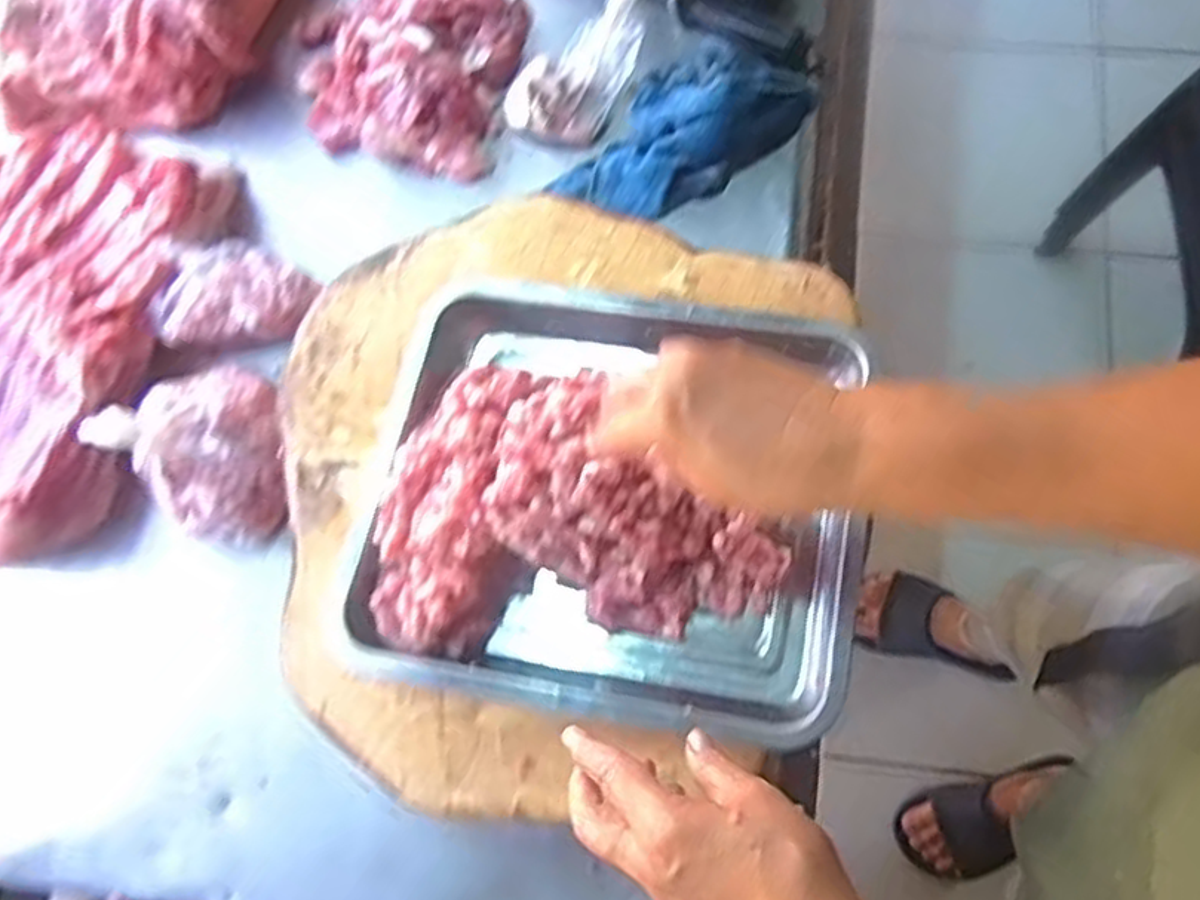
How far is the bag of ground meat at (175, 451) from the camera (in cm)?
66.9
